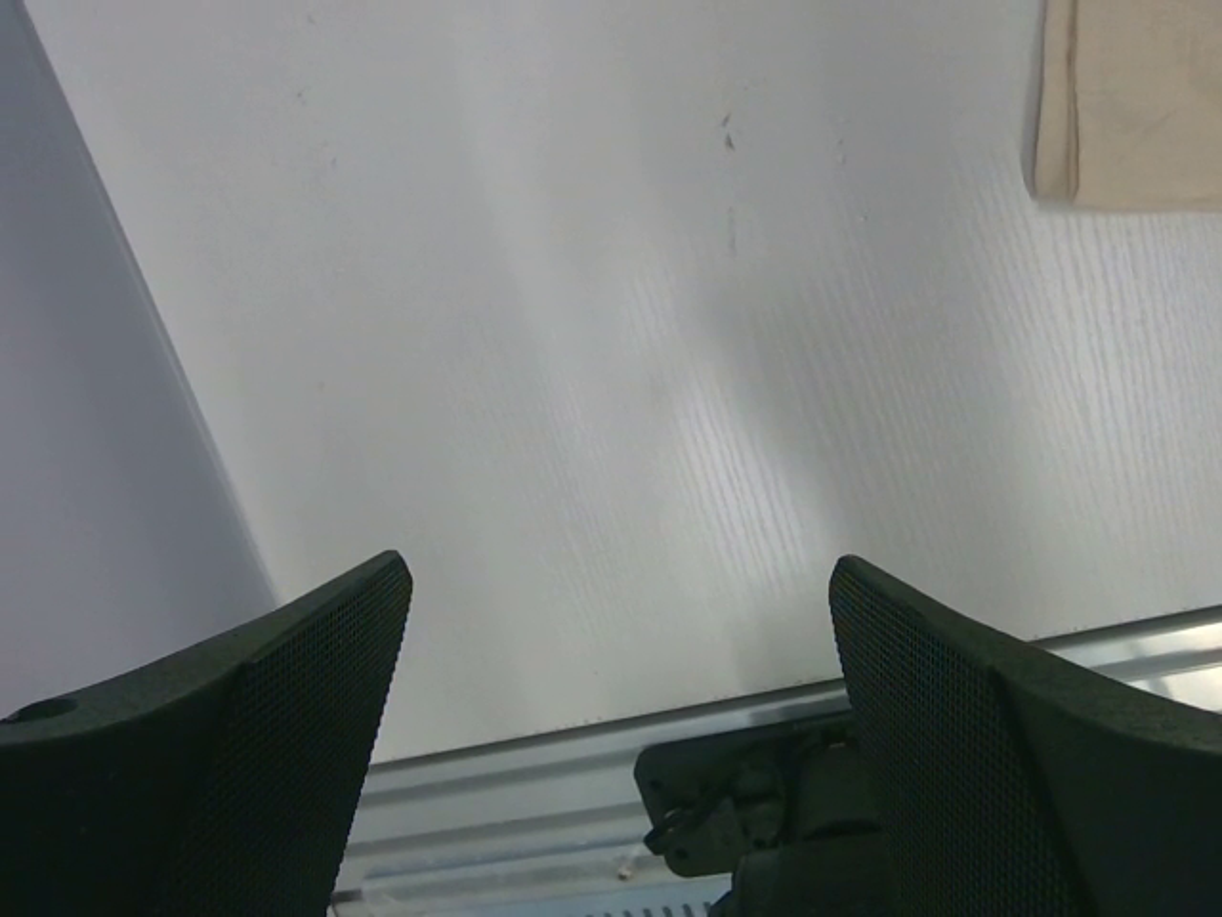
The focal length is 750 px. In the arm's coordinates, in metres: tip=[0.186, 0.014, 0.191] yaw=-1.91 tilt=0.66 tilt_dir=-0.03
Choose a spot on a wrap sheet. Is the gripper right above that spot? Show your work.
Wrap sheet: pixel (1137, 106)
Where the gripper would land: (719, 415)
Error right in the image: about 0.143 m
Error up in the image: about 0.117 m
Image right, in the arm's axes = (cos(yaw), sin(yaw)) = (cos(-1.91), sin(-1.91)) = (-0.333, -0.943)
Image up, in the arm's axes = (-sin(yaw), cos(yaw)) = (0.943, -0.333)
Move = error right * image right + error up * image up = 0.143 * (-0.333, -0.943) + 0.117 * (0.943, -0.333) = (0.063, -0.174) m
Goal = tip + move = (0.186, 0.014) + (0.063, -0.174) = (0.249, -0.160) m
Distance to move = sqrt(0.063^2 + (-0.174)^2) = 0.185 m
Lined up (within 0.02 m)? 0.185 >= 0.02, so no
